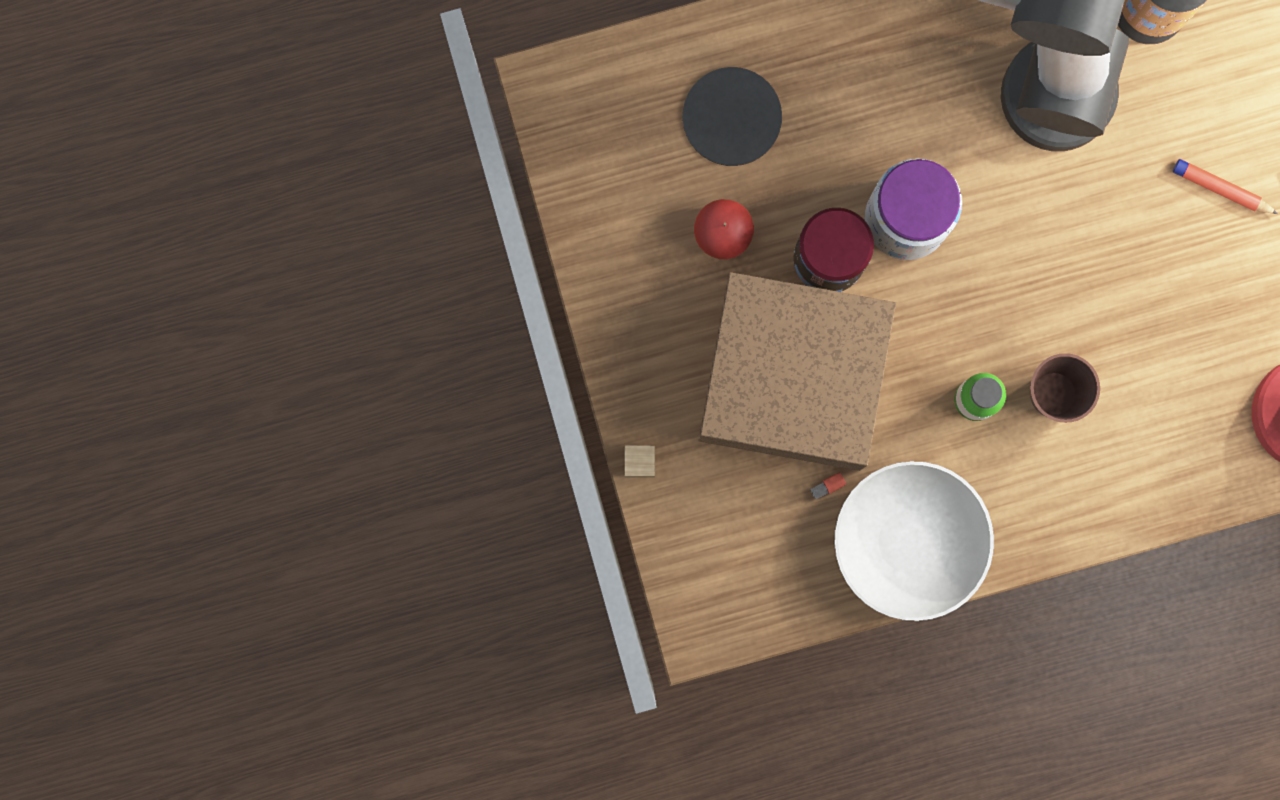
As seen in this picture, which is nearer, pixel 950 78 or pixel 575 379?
pixel 950 78

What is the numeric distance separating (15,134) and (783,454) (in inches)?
48.17

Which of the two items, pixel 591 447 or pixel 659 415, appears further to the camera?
pixel 591 447

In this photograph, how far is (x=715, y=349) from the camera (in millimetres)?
2725

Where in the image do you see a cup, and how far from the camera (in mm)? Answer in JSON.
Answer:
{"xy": [1065, 388], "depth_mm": 2765}

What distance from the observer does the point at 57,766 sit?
3351mm

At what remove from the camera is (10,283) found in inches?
133.80

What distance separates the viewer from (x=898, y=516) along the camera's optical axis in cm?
275.5

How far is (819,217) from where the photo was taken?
2.672 m

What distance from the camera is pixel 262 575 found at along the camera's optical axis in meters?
3.370

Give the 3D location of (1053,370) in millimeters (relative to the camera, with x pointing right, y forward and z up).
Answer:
(421, 2754, 30)

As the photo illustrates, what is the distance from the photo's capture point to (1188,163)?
2.774 m

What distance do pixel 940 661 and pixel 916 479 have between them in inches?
26.54

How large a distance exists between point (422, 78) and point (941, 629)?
95.1 cm

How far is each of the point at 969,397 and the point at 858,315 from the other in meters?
0.140

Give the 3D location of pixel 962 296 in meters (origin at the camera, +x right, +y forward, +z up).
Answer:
(0.331, 2.777, 0.106)

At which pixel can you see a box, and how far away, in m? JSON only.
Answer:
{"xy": [797, 372], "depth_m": 2.672}

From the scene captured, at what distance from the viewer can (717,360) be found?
2.673 meters
